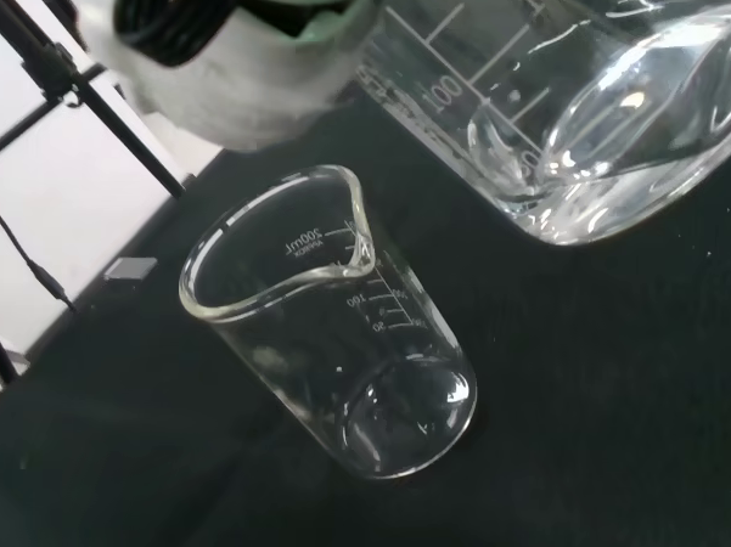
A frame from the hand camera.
point [725, 310] depth from viewpoint - 24.7 cm.
measured depth of point [280, 439] - 30.9 cm.
point [535, 491] depth estimate - 23.2 cm.
